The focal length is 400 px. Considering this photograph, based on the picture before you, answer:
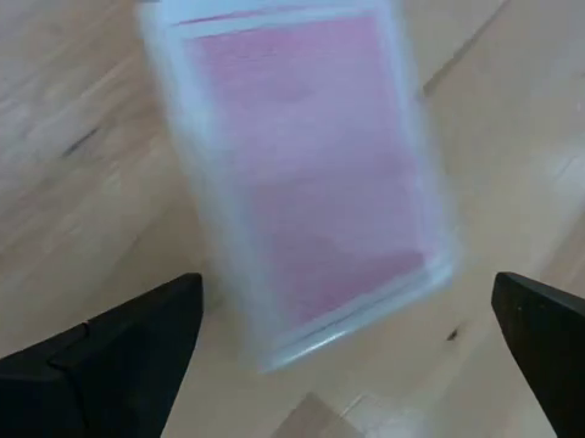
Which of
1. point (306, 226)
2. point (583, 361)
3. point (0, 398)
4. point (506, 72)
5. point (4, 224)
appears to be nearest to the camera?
point (0, 398)

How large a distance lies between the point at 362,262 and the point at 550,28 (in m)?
0.124

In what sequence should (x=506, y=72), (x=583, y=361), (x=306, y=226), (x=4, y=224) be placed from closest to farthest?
(x=583, y=361) < (x=4, y=224) < (x=306, y=226) < (x=506, y=72)

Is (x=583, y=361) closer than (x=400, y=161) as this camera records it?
Yes

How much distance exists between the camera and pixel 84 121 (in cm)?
9.9

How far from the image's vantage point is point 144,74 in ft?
0.338

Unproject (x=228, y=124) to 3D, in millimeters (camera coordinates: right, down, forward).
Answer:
(-17, -26, 111)

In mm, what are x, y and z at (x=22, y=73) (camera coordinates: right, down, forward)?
(-62, -33, 94)

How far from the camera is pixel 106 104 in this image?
0.329ft

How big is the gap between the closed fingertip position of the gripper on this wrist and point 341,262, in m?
0.018

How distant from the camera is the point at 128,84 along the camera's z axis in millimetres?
102

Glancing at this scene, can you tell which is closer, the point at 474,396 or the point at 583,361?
the point at 583,361

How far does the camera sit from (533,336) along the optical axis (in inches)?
3.42

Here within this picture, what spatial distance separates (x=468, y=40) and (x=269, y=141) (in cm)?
8.5

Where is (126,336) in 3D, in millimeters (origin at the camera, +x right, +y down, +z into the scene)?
(-30, 21, 72)

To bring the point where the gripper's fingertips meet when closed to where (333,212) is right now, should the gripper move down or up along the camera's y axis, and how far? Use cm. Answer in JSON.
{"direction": "up", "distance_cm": 2.2}

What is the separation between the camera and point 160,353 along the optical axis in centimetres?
8.5

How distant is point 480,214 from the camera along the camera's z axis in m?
0.144

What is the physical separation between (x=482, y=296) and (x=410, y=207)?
49mm

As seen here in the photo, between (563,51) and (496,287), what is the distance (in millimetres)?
117

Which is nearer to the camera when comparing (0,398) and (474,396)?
(0,398)

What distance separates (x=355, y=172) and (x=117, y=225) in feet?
0.230

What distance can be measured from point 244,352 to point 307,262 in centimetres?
3.2

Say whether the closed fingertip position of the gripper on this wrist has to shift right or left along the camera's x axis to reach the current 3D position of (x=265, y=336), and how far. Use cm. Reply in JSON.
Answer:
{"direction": "left", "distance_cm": 2.5}

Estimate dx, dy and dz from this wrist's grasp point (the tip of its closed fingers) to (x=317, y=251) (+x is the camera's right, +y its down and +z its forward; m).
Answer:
(-0.009, -0.010, 0.014)

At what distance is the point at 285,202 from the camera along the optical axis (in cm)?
11.8

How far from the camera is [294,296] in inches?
4.74
